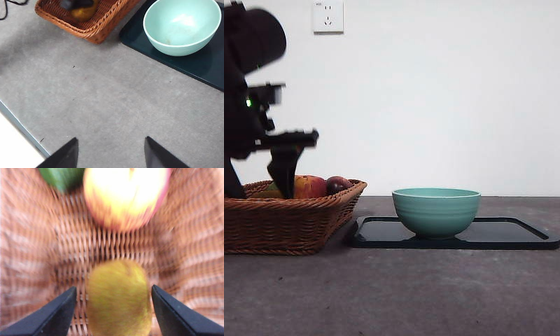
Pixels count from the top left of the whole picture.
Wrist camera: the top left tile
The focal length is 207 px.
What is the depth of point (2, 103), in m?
0.446
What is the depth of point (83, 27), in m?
0.464
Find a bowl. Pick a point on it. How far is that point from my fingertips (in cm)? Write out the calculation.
Where the fingertips would meet: pixel (112, 144), depth ≈ 12.3 cm
Bowl: pixel (182, 23), depth ≈ 39.5 cm
Ahead = object depth - fingertip depth = 39.5 - 12.3 = 27.2 cm
Right of the fingertips ≈ 13.6 cm
Down from the fingertips ≈ -16.4 cm
Straight-line distance = √(ahead² + right² + down²) = √(27.2² + 13.6² + (-16.4)²) = 34.6 cm
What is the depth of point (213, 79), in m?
0.335
